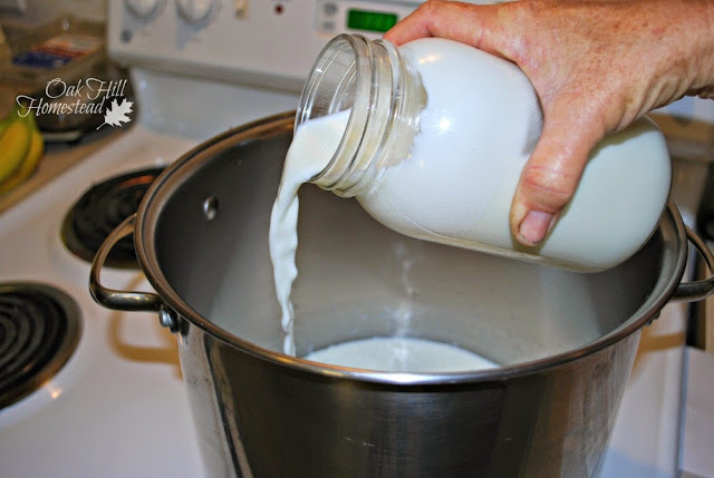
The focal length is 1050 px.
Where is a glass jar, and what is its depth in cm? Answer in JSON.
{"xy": [473, 152], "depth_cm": 58.4}
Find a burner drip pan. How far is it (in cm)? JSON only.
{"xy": [106, 216], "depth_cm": 87.0}
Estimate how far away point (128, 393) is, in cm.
73.0
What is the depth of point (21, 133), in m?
0.923
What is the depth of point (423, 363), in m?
0.867
